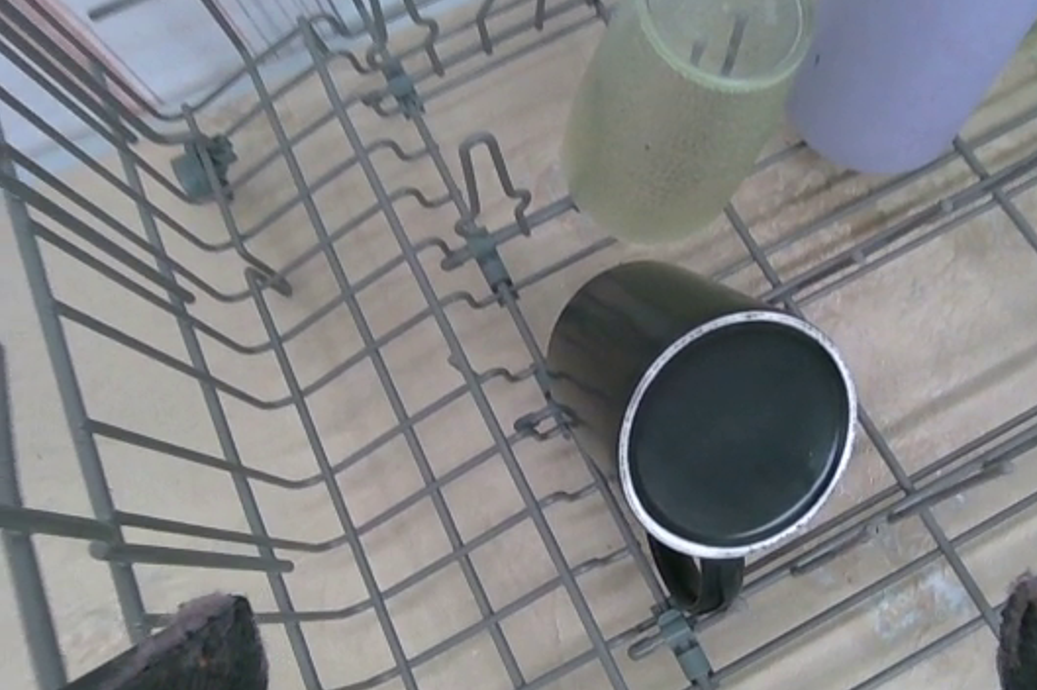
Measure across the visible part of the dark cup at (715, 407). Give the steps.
True size ~ 11.8 cm
Opposite edges: (630, 263), (791, 536)
Size in pixels = sqrt((791 - 630)**2 + (536 - 263)**2) = 317 px
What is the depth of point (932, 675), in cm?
31.4
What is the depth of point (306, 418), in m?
0.33
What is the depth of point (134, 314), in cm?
39.8
